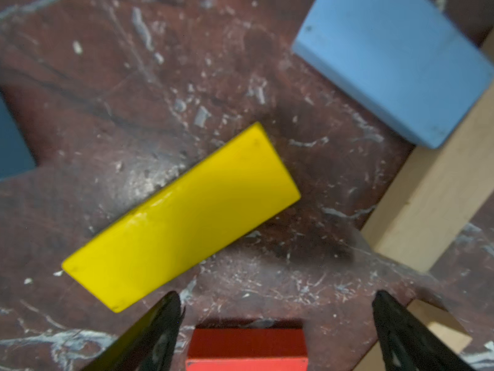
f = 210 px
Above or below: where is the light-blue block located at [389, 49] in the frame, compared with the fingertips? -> above
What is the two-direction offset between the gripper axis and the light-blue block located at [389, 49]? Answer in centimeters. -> right 3.3 centimeters / up 9.3 centimeters
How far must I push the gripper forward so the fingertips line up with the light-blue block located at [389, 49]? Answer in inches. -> 0.4 inches
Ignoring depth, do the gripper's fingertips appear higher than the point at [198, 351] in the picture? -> yes
